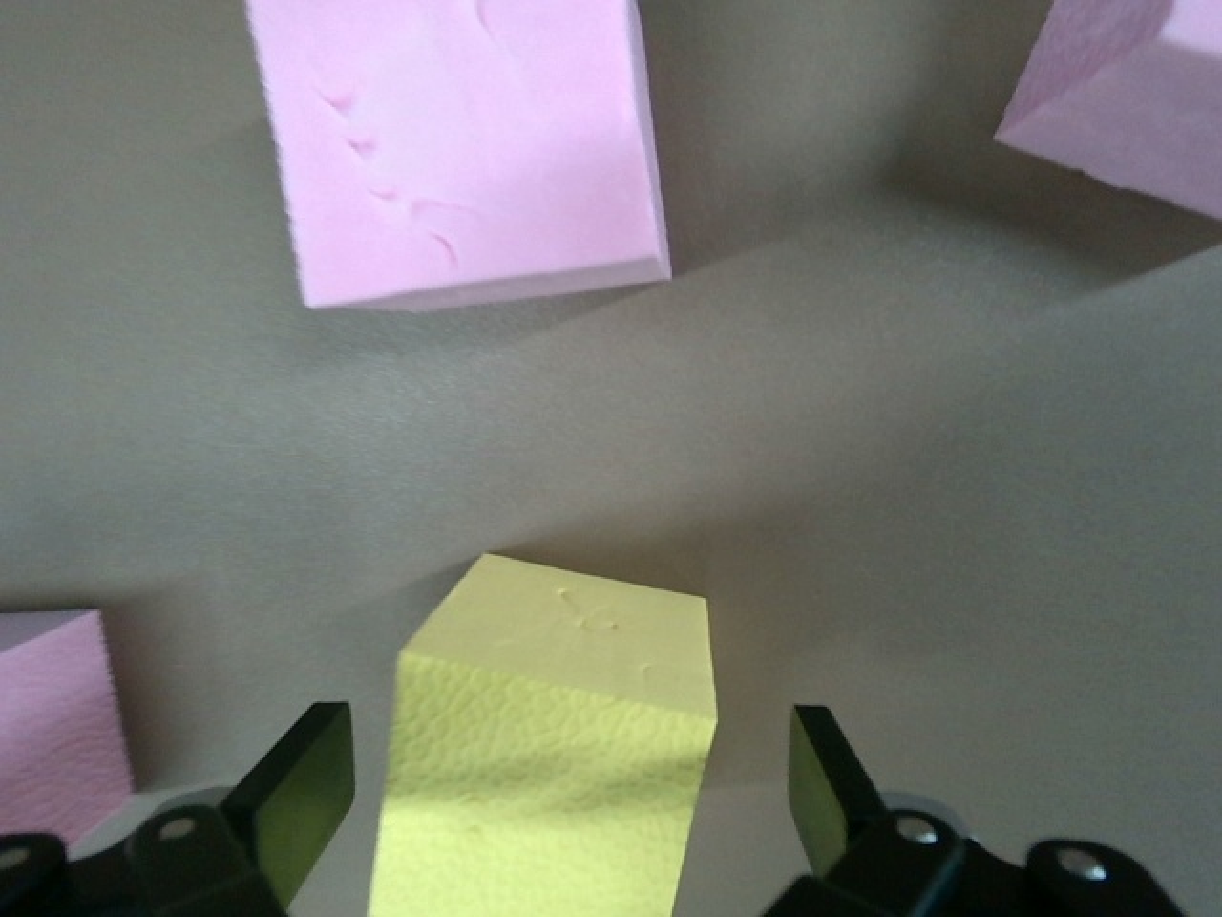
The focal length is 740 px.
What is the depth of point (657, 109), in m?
0.172
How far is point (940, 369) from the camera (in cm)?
17.7
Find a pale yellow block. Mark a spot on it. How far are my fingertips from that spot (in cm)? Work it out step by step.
Where the fingertips would meet: pixel (570, 746), depth ≈ 16.4 cm
Pale yellow block: pixel (556, 747), depth ≈ 13.5 cm
Ahead = object depth - fingertip depth = 13.5 - 16.4 = -2.9 cm
Right of the fingertips ≈ -0.1 cm
Down from the fingertips ≈ -1.1 cm
Straight-line distance = sqrt(ahead^2 + right^2 + down^2) = sqrt((-2.9)^2 + (-0.1)^2 + (-1.1)^2) = 3.1 cm
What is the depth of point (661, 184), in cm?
17.5
